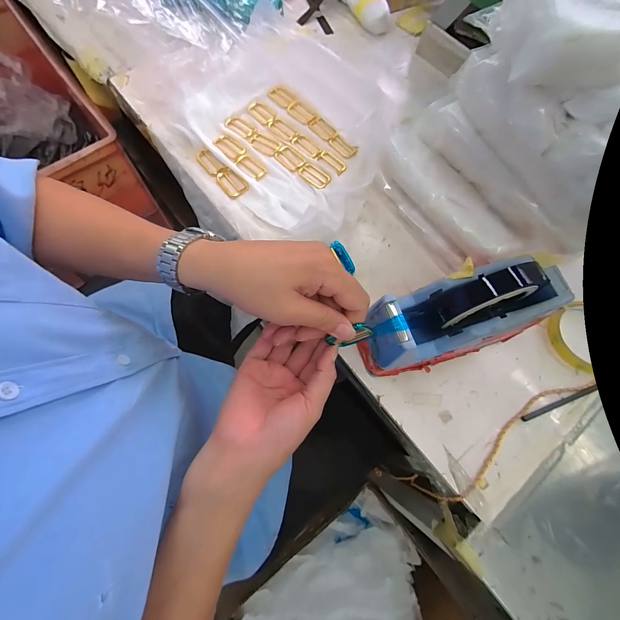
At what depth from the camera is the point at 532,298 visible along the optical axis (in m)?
0.303

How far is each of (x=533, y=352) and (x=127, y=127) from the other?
1250 mm

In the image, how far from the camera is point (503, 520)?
303 mm

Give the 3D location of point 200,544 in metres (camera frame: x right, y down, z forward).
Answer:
(-0.084, 0.181, 0.238)

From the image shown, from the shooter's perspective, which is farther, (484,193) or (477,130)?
(484,193)

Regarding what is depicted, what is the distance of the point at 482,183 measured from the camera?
1.191 ft

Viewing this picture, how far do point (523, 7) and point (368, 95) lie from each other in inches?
10.11

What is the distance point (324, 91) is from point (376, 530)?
871 mm

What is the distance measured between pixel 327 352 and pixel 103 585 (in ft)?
0.714

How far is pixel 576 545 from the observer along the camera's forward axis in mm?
302

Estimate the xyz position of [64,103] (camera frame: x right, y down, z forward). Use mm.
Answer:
(-949, -798, 1192)

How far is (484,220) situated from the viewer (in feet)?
1.190

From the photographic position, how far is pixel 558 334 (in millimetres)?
374

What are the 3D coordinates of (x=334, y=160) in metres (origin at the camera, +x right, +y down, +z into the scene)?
(0.036, -0.223, 0.461)

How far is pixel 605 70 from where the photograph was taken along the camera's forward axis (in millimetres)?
220

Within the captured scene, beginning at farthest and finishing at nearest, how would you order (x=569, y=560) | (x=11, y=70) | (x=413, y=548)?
(x=11, y=70), (x=413, y=548), (x=569, y=560)

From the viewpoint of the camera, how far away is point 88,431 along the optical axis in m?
0.207

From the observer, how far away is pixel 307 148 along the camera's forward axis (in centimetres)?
46.1

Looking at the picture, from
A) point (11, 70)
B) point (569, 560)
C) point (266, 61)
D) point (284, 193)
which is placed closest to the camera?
point (569, 560)

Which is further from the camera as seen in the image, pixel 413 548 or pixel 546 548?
pixel 413 548

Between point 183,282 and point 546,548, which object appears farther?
point 546,548

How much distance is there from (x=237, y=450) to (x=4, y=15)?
1.773 metres

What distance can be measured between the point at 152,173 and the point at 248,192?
0.902 metres
